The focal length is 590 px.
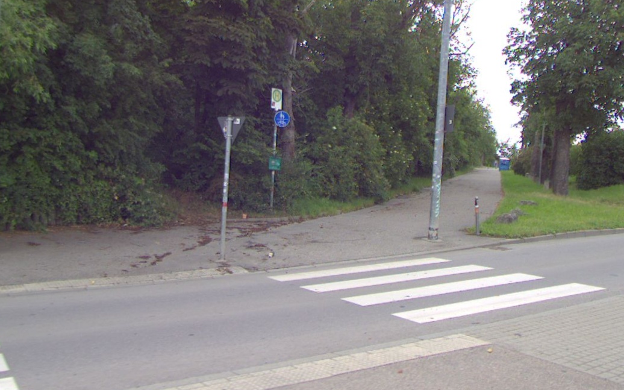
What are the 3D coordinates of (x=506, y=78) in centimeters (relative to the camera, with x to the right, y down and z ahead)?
(1043, -608, 3270)

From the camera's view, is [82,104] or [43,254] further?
[82,104]

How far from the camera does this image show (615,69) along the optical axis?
32.7 meters

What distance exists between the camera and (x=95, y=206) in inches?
508

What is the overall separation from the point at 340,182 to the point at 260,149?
184 inches

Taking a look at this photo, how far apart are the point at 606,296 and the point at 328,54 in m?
15.6

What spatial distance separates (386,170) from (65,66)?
1754 cm

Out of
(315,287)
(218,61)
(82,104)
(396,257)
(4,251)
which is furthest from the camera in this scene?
(218,61)

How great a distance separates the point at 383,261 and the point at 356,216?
19.9ft

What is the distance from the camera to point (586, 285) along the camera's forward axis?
28.3ft

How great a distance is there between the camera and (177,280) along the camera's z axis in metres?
8.48

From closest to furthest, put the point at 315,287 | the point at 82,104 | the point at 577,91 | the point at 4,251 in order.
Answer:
the point at 315,287, the point at 4,251, the point at 82,104, the point at 577,91

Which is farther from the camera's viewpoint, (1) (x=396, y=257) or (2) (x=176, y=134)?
(2) (x=176, y=134)

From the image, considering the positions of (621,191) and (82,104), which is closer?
(82,104)

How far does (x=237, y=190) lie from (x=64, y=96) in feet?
18.6

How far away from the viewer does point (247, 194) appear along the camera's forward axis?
52.4ft

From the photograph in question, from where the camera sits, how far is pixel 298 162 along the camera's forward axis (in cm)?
1674

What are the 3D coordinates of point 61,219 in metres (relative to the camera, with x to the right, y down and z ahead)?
(-5.38, 0.51, 12.39)

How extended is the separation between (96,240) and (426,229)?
285 inches

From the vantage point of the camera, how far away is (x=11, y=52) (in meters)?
9.59

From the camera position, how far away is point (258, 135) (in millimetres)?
18948

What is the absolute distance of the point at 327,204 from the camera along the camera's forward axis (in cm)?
1836

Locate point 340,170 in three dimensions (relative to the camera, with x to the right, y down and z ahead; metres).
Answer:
(0.90, -0.77, 19.97)
